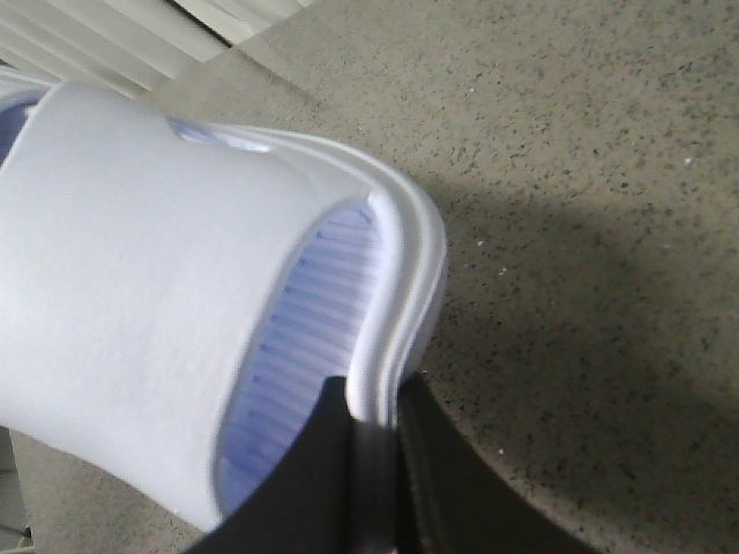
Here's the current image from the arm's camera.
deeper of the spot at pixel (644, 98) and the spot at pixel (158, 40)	The spot at pixel (158, 40)
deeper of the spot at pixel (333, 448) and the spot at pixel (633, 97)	The spot at pixel (633, 97)
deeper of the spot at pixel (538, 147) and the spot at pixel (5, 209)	The spot at pixel (538, 147)
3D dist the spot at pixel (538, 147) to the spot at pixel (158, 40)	809mm
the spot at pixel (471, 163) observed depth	314mm
